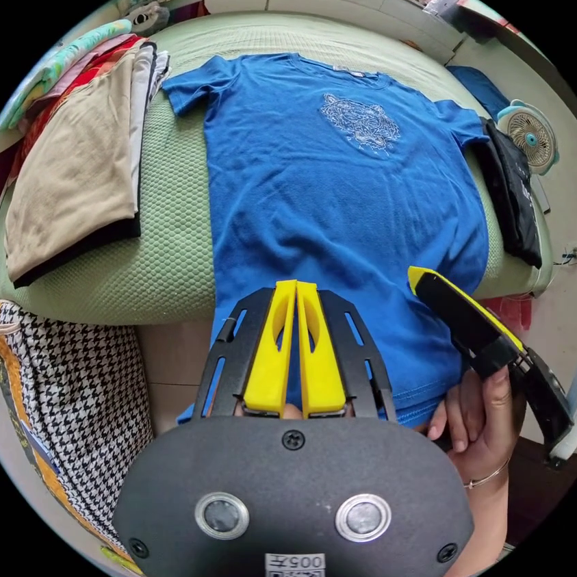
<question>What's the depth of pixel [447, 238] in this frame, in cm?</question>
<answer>20.7 centimetres</answer>
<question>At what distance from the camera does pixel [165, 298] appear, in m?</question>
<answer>0.202 metres</answer>
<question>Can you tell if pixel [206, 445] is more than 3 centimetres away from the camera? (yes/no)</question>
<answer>Yes</answer>
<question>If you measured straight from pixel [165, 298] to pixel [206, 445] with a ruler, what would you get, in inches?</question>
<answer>8.0 inches</answer>
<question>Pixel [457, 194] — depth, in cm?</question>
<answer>22.4 centimetres</answer>
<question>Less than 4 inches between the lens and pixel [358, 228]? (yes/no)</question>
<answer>No</answer>
